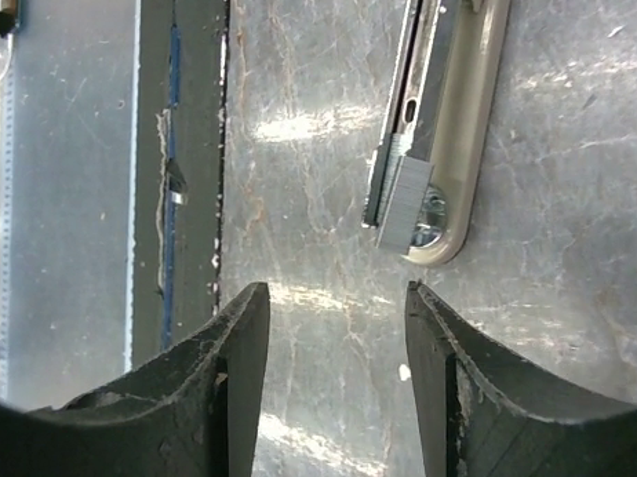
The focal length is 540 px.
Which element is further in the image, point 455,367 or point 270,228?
point 270,228

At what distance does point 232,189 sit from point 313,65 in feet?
0.32

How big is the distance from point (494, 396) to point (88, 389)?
0.50m

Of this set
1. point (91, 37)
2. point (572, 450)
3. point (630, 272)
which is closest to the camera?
point (572, 450)

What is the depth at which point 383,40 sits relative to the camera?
25.0cm

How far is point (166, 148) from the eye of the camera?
15.45 inches

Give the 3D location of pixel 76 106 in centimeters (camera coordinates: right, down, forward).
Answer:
(-23.4, -12.8, 53.0)

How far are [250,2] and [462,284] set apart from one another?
0.22 metres

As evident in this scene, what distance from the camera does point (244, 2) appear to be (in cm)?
33.3

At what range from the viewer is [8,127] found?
0.70 meters

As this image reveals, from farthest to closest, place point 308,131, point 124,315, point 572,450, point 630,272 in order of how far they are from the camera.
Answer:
1. point 124,315
2. point 308,131
3. point 630,272
4. point 572,450

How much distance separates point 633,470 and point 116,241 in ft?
1.50

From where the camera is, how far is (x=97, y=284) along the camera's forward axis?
0.49m

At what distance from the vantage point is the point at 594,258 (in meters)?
0.18

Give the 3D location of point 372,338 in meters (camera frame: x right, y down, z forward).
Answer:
(0.026, 0.047, 0.254)

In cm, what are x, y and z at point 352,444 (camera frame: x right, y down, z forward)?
(1.7, 10.1, 26.4)

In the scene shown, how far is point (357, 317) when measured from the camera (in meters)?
0.26

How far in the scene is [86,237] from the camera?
0.51 metres

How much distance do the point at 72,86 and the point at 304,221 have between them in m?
0.37

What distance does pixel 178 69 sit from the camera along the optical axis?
1.275 feet

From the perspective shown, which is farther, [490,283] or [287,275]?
[287,275]

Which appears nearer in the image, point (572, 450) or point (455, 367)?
point (572, 450)

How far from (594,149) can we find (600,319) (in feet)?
0.19
